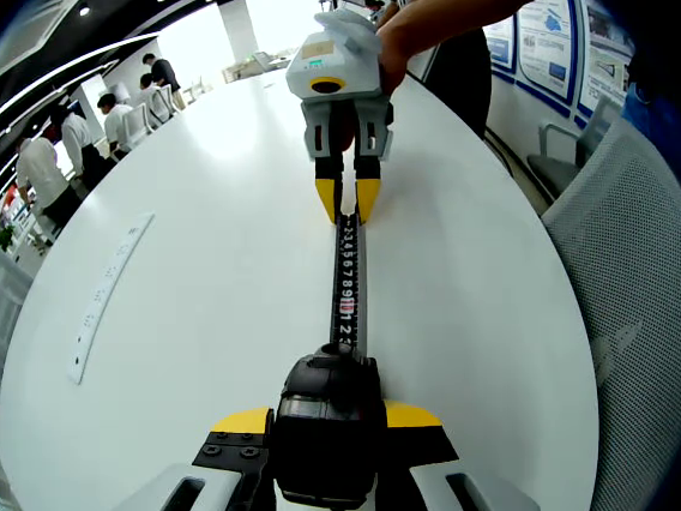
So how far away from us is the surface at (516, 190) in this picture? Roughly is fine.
11 inches
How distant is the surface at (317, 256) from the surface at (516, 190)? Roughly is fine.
11 inches
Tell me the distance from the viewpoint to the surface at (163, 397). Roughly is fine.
6 inches
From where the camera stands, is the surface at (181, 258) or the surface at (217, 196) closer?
The surface at (181, 258)
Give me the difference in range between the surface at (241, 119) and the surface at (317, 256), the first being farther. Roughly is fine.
14 inches
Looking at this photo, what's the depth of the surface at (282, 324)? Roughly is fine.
8 inches
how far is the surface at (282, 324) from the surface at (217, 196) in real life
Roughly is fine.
9 inches
